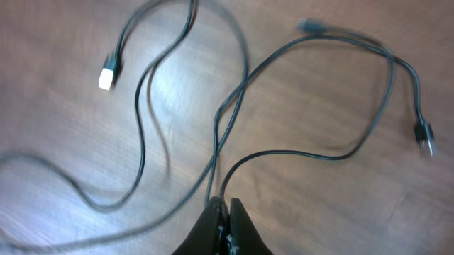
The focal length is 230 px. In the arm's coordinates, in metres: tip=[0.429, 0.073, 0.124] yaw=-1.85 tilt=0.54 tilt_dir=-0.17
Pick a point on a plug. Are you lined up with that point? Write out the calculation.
Plug: pixel (423, 127)
Going straight down, the gripper lands at: (235, 173)
Gap right in the image: about 0.180 m
Gap up in the image: about 0.046 m
Image right, in the arm's axes = (cos(yaw), sin(yaw)) = (cos(-1.85), sin(-1.85)) = (-0.276, -0.961)
Image up, in the arm's axes = (-sin(yaw), cos(yaw)) = (0.961, -0.276)
Move = gap right * image right + gap up * image up = 0.180 * (-0.276, -0.961) + 0.046 * (0.961, -0.276) = (-0.005, -0.186) m
Goal = tip + move = (0.429, 0.073) + (-0.005, -0.186) = (0.424, -0.113) m
Distance to move = sqrt((-0.005)^2 + (-0.186)^2) = 0.186 m
Lined up (within 0.02 m)? 0.186 >= 0.02, so no
